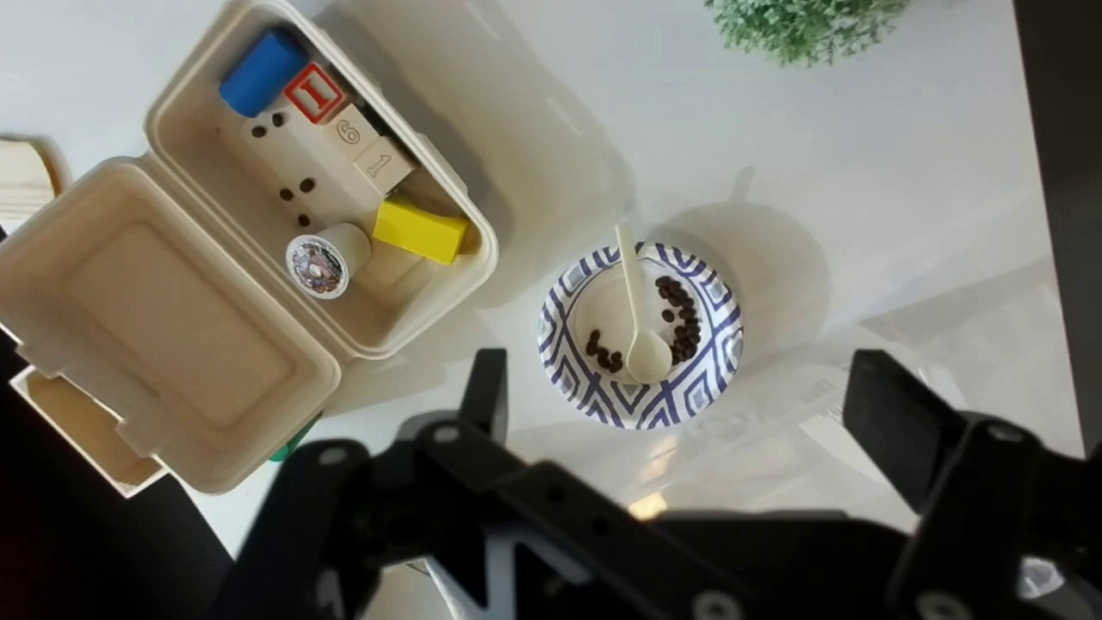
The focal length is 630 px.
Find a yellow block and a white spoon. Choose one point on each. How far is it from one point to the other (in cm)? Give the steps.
Yellow block: at (426, 233), depth ≈ 45.8 cm
White spoon: at (648, 362), depth ≈ 50.0 cm
Gap in the image plane ≈ 19.3 cm
Depth gap = 50.0 - 45.8 = 4.2 cm
Straight-line distance = √(gap in the image plane² + depth gap²) = √(19.3² + 4.2²) = 19.8 cm
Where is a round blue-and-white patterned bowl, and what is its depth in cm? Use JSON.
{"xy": [622, 403], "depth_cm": 50.2}
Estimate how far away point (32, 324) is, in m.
0.443
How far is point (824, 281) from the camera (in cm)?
47.0
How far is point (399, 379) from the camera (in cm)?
54.2
